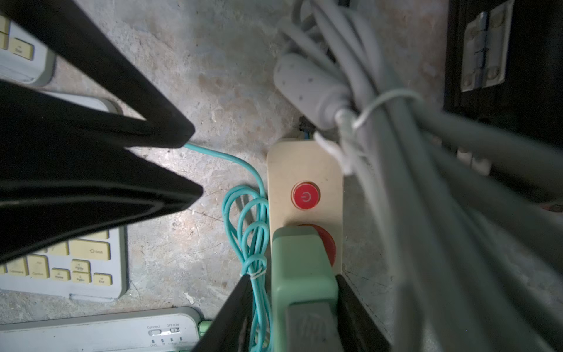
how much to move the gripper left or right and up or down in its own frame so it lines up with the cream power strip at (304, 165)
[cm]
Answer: 1.0 right, then 3.9 up
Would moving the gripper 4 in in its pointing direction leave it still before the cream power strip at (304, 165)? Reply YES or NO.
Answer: NO
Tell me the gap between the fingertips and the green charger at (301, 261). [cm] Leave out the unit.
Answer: 2.0
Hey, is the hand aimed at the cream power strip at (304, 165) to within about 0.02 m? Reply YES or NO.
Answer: NO
